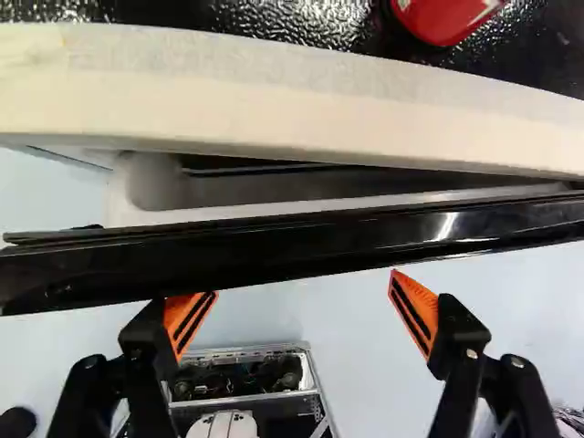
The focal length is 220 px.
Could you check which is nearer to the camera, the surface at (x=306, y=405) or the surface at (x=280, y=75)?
Between the surface at (x=280, y=75) and the surface at (x=306, y=405), the nearer to the camera turns out to be the surface at (x=280, y=75).
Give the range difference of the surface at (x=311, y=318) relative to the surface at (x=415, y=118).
Relative to the surface at (x=415, y=118), the surface at (x=311, y=318) is further back by 0.829m.
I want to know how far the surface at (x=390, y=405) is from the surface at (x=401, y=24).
The surface at (x=390, y=405) and the surface at (x=401, y=24) sit about 1.385m from each other.
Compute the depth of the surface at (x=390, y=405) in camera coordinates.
In this image, the depth of the surface at (x=390, y=405) is roughly 1.036m.
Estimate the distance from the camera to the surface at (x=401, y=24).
Seen from the camera, the surface at (x=401, y=24) lies at a depth of 0.120m.
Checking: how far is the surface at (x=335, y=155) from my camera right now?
The photo places the surface at (x=335, y=155) at a depth of 0.118m.
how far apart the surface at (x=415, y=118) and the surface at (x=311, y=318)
In the real scene, the surface at (x=415, y=118) and the surface at (x=311, y=318) are separated by 0.944m, point to point.
